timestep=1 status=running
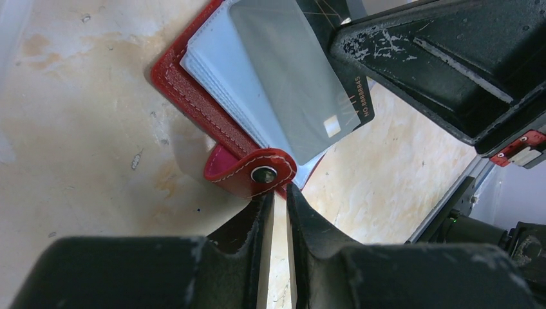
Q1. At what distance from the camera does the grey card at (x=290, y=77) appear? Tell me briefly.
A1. Depth: 13.1 cm.

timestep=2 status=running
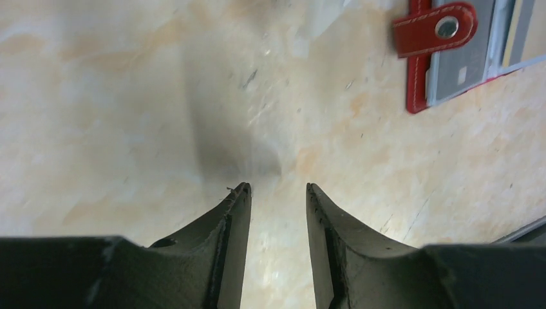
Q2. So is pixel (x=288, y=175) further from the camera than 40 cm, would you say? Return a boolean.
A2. False

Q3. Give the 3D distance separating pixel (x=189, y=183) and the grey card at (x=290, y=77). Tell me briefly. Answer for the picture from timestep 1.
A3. Around 6.7 cm.

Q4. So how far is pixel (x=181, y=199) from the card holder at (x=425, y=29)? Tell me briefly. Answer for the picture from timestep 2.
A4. Approximately 15.3 cm.

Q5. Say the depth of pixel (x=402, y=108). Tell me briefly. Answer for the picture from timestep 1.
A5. 23.2 cm.

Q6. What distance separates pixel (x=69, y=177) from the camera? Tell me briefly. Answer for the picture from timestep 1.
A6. It's roughly 9.3 cm from the lens.

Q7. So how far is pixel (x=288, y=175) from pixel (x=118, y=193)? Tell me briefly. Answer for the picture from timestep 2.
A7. roughly 9.1 cm

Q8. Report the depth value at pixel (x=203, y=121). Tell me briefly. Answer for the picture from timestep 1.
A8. Approximately 11.6 cm.

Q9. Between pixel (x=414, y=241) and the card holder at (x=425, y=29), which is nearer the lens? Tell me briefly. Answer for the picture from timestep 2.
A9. The card holder at (x=425, y=29) sits closer.

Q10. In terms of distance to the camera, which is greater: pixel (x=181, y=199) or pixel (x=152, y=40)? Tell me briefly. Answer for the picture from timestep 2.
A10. Probably pixel (x=181, y=199).

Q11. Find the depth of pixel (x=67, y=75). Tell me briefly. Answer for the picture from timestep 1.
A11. Somewhere near 8.6 cm.

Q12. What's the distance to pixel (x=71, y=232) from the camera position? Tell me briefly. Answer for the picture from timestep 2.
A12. Roughly 12.8 cm.

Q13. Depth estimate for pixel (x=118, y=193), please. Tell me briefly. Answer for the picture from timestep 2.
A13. Estimated at 13.0 cm.

